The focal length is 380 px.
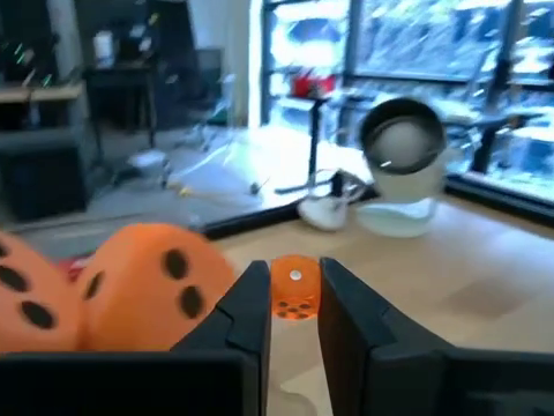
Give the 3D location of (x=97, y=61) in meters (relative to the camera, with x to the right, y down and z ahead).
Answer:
(-1.500, -1.220, 3.001)

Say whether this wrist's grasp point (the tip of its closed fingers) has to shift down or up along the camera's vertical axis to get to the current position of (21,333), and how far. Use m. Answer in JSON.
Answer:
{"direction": "down", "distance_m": 0.031}

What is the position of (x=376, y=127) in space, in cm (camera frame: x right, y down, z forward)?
(15.9, -12.9, 61.7)

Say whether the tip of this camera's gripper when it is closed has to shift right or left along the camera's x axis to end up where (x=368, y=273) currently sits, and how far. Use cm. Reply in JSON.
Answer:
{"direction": "right", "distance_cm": 11.1}

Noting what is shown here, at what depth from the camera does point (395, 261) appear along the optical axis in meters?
0.509

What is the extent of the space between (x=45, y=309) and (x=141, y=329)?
0.046 m

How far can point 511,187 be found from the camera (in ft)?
2.478

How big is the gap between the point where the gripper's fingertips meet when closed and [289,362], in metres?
0.249

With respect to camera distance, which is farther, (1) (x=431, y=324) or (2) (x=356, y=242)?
(2) (x=356, y=242)

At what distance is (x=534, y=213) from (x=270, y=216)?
1.510 feet

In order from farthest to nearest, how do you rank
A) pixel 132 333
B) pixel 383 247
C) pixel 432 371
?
pixel 383 247 > pixel 132 333 > pixel 432 371

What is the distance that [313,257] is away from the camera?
0.498 metres

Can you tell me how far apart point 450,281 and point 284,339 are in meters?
0.239

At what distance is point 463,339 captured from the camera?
0.374m

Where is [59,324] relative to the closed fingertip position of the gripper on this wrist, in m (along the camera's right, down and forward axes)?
(-0.102, 0.034, 0.054)

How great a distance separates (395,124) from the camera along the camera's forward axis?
0.604 m

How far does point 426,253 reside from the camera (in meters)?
0.541

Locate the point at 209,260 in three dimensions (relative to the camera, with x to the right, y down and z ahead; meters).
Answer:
(-0.042, 0.033, 0.229)

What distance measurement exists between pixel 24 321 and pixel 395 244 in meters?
0.497

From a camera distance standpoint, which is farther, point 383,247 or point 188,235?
point 383,247

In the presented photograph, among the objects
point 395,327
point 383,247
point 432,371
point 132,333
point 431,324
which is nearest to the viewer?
point 432,371

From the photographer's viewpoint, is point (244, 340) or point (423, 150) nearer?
point (244, 340)

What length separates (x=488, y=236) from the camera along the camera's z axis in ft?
2.020

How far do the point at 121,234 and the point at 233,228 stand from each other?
34.4cm

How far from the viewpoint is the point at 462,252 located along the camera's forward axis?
0.556 meters

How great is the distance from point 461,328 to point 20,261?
389 millimetres

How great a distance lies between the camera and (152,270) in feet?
0.648
